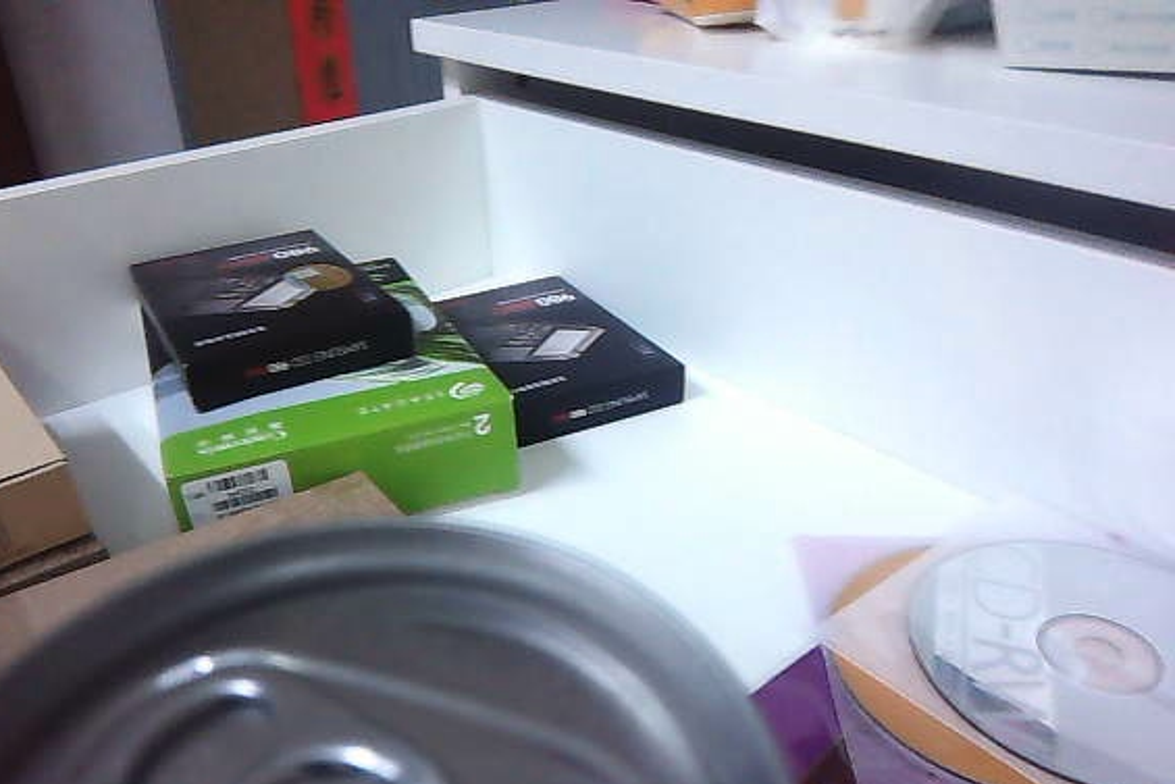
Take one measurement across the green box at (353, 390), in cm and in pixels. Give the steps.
Actual span ≈ 14.0 cm
Endpoints: (158, 413), (493, 374)
Apparent span = √((493 − 158)² + (413 − 374)²) = 337 px
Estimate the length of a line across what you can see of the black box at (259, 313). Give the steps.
Actual span ≈ 9.9 cm
Endpoints: (158, 340), (373, 283)
Apparent span = √((373 − 158)² + (340 − 283)²) = 222 px
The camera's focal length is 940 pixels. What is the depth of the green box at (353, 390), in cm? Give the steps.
Distance = focal length × actual span ÷ apparent span = 940 × 14.0 ÷ 337 = 39.1 cm
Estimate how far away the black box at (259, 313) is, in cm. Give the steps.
Distance = focal length × actual span ÷ apparent span = 940 × 9.9 ÷ 222 = 41.9 cm
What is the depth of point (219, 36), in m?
1.75
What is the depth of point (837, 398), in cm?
42.9
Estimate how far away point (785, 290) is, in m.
0.43
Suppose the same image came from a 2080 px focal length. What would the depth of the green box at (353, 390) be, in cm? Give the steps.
Distance = focal length × actual span ÷ apparent span = 2080 × 14.0 ÷ 337 = 86.4 cm
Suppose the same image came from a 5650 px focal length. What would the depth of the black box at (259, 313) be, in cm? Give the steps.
Distance = focal length × actual span ÷ apparent span = 5650 × 9.9 ÷ 222 = 252.0 cm
